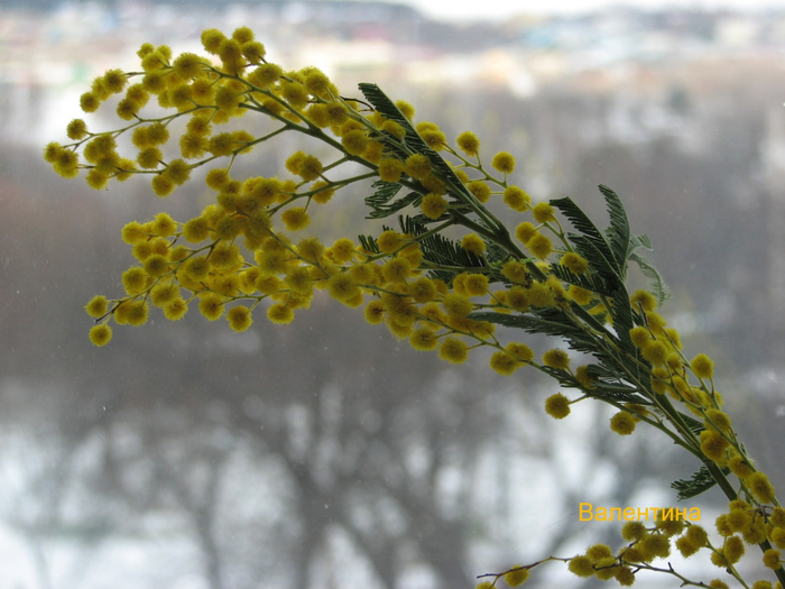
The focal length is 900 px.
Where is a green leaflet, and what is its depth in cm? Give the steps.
Location: (617, 228)
Edge pixels: (607, 186), (622, 278)
Span in the image = √((622 − 607)² + (278 − 186)²) = 93 px
True span ≈ 2.6 cm
Distance from the camera = focal length × true span / span in the image = 900 × 2.6 / 93 = 25.2 cm
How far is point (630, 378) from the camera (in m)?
0.23
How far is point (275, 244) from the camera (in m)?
0.22
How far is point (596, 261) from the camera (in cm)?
24.1
